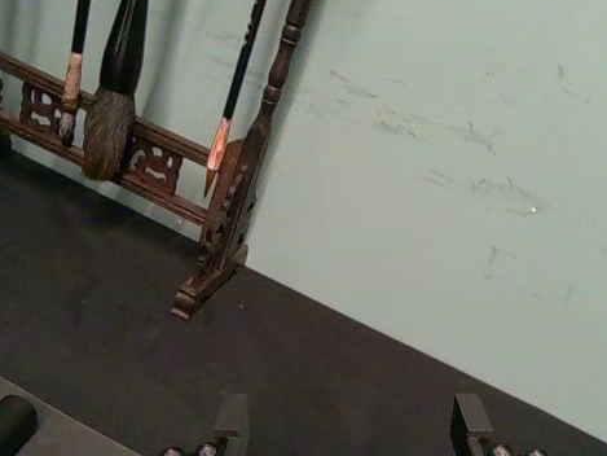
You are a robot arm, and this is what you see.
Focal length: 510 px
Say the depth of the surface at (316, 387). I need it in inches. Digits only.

13.5

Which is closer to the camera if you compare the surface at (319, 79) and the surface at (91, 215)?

surface at (319, 79)

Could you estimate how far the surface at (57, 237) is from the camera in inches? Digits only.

15.7

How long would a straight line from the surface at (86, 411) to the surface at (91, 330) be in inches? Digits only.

2.6

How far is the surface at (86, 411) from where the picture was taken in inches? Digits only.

10.7

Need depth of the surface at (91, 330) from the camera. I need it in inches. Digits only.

12.8

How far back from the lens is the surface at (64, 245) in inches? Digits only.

15.5

